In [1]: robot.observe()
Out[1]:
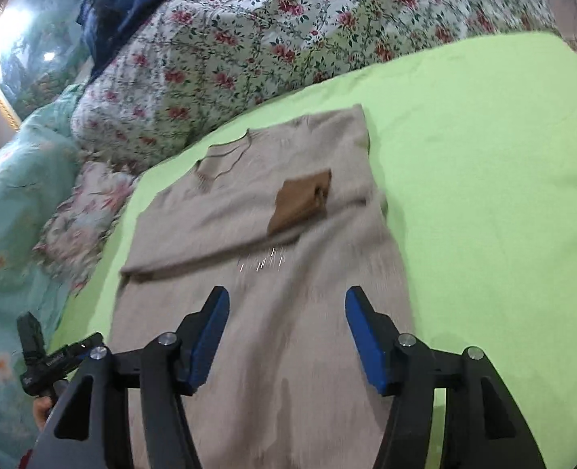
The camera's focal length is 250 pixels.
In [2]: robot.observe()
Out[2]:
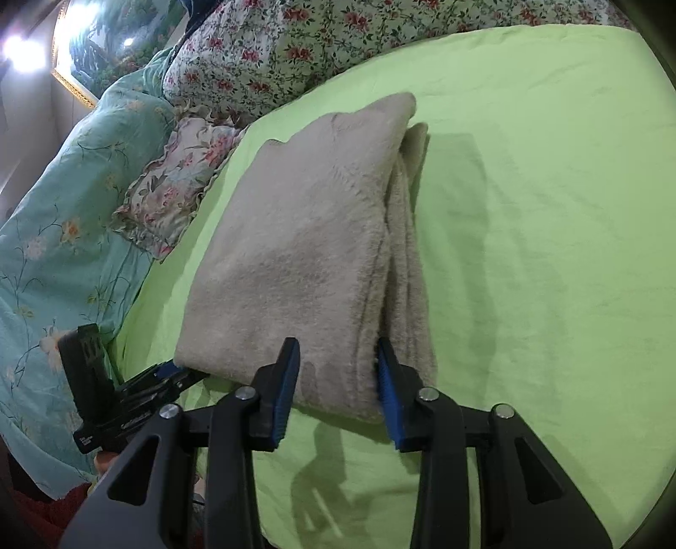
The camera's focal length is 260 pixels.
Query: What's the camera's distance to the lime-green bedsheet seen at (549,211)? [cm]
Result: Measured from the camera, the lime-green bedsheet seen at (549,211) is 11.6 centimeters away.
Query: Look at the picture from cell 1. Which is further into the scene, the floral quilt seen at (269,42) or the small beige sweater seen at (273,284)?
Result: Of the floral quilt seen at (269,42) and the small beige sweater seen at (273,284), the one sitting further away is the floral quilt.
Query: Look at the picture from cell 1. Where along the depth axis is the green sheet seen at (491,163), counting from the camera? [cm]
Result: As far as I can tell, the green sheet seen at (491,163) is 17.2 centimeters from the camera.
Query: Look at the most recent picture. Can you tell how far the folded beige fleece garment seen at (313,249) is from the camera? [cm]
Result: The folded beige fleece garment seen at (313,249) appears at a camera distance of 14.6 centimeters.
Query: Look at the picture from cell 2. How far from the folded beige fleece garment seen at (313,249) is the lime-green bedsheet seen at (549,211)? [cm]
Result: The distance from the lime-green bedsheet seen at (549,211) to the folded beige fleece garment seen at (313,249) is 14.8 centimeters.
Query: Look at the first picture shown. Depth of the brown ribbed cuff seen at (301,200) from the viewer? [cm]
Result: The brown ribbed cuff seen at (301,200) lies at roughly 25.7 centimeters from the camera.
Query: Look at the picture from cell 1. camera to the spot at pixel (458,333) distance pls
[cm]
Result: Measured from the camera, the spot at pixel (458,333) is 12.8 centimeters away.
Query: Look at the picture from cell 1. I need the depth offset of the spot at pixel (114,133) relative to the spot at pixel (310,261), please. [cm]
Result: From the camera, the spot at pixel (114,133) is more distant than the spot at pixel (310,261) by 33.5 centimeters.
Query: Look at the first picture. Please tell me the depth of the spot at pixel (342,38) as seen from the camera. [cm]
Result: The depth of the spot at pixel (342,38) is 35.9 centimeters.
